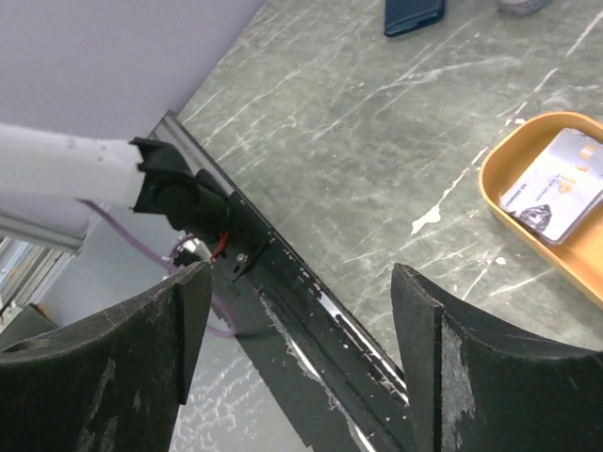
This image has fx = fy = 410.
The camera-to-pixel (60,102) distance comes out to 0.650 m.
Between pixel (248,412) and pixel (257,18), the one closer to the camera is pixel (248,412).
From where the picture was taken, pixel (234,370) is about 0.478 m away.
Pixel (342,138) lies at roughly 0.510 m from the camera.
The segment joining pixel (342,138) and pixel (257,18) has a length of 0.343 m.
